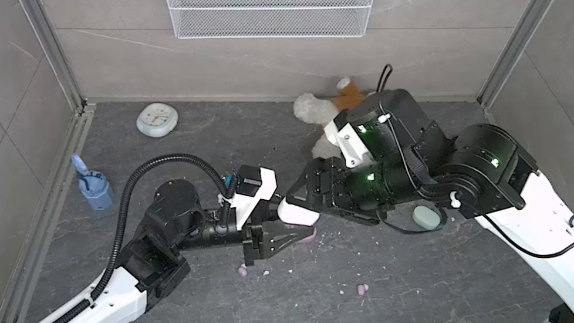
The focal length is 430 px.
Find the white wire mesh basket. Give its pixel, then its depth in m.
(202, 6), 0.956 m
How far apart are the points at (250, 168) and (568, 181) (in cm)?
81.9
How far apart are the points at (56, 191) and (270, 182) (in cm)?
74.0
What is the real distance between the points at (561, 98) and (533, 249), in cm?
74.8
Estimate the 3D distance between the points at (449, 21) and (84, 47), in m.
0.944
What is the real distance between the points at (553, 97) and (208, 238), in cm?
89.3
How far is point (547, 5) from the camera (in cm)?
101.0
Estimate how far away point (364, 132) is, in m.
0.457
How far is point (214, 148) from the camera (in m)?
1.112
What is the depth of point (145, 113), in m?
1.165
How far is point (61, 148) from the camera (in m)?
1.189
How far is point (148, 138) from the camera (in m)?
1.138
